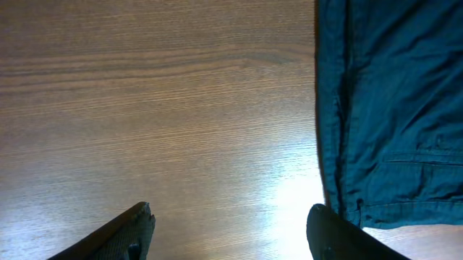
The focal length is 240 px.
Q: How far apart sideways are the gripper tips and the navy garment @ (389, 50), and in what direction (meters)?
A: right: 0.189 m
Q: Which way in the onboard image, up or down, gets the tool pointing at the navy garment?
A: up
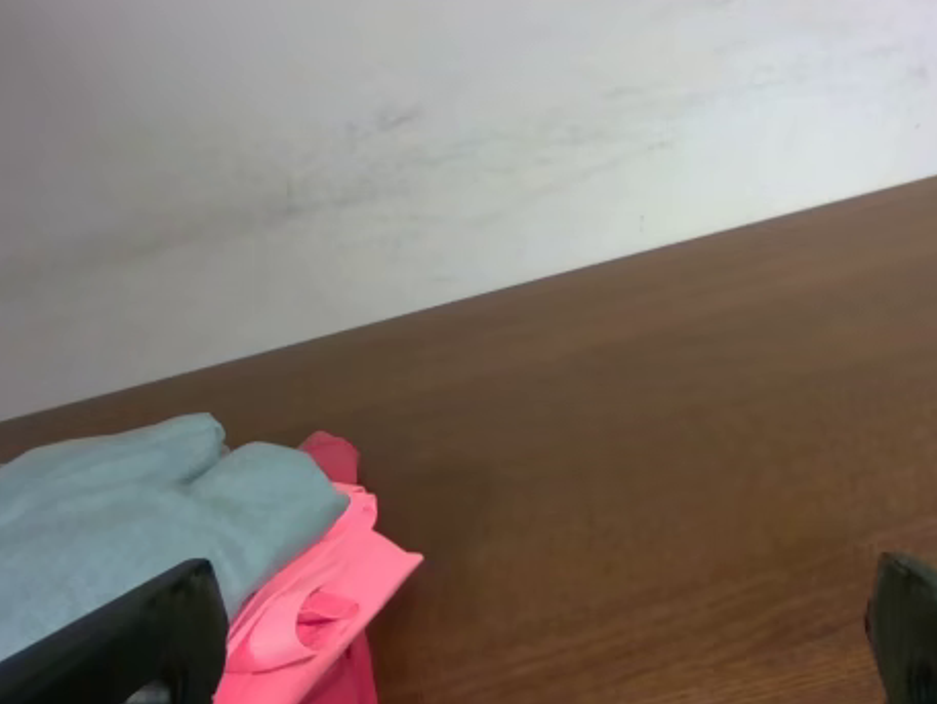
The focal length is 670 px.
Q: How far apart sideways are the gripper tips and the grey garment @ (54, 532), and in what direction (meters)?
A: left: 0.178 m
